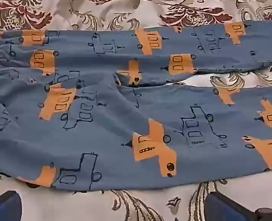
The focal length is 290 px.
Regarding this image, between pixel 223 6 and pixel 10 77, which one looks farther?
pixel 223 6

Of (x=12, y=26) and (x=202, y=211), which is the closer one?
(x=202, y=211)

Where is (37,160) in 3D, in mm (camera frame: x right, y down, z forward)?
(-95, 49, 264)

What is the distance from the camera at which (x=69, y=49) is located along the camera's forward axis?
0.48 metres

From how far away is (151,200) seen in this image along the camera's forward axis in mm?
237

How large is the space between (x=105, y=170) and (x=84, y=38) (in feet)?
1.05

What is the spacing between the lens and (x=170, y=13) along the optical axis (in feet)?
2.00

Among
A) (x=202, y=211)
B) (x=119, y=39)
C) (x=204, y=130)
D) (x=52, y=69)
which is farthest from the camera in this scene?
(x=119, y=39)

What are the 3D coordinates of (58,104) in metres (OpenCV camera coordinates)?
(-0.100, -0.008, 0.361)

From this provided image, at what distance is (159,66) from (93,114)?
0.17 meters

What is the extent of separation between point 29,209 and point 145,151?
4.85 inches

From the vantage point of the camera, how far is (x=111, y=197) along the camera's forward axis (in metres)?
0.24

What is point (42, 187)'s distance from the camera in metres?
0.25

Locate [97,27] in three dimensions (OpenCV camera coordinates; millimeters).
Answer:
(-79, -174, 579)

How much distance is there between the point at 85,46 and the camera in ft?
1.63

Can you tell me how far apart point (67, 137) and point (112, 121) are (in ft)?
0.18

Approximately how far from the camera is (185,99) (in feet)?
1.22

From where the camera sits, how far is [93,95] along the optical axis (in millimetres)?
375

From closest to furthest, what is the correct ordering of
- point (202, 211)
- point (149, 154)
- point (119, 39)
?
point (202, 211)
point (149, 154)
point (119, 39)

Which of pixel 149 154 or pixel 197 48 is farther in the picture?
pixel 197 48

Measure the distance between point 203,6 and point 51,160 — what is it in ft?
1.82

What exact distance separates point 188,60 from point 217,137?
0.20 metres

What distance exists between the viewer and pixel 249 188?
0.24 metres
